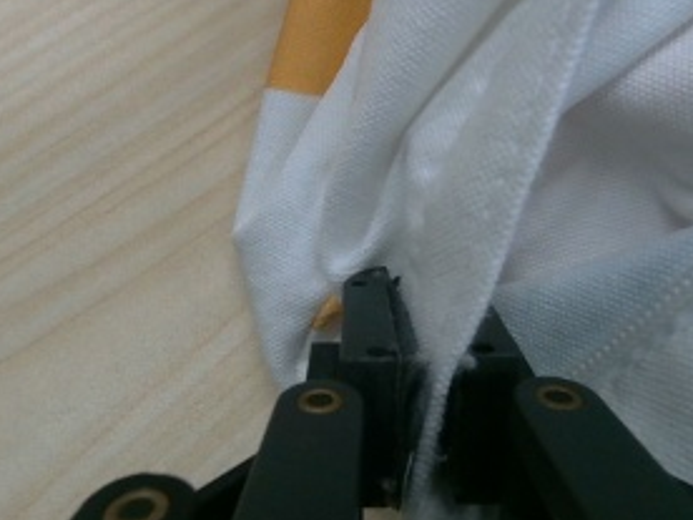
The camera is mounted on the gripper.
Comparing the spot at [287, 89] with the spot at [508, 59], the nearer to the camera is the spot at [508, 59].
The camera sees the spot at [302, 400] at a depth of 7 cm.
The z-distance from the camera to the spot at [654, 395] is 11 cm.
The estimated depth of the spot at [473, 94] from the camera is 9 cm.
The camera is separated from the spot at [300, 420] by 7 cm.
